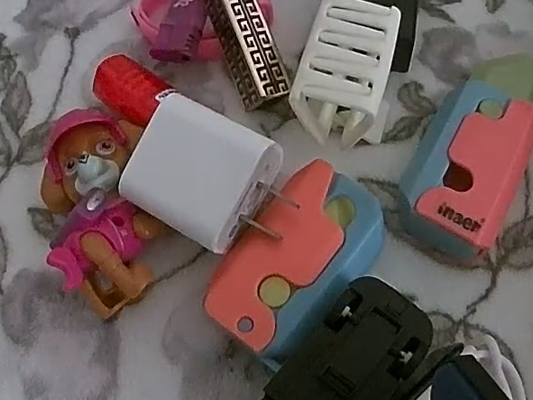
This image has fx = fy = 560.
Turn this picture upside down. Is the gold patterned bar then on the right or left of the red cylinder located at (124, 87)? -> Left
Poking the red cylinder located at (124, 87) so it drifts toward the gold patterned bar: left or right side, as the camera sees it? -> Left
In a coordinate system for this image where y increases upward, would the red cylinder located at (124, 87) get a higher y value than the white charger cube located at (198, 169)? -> Yes
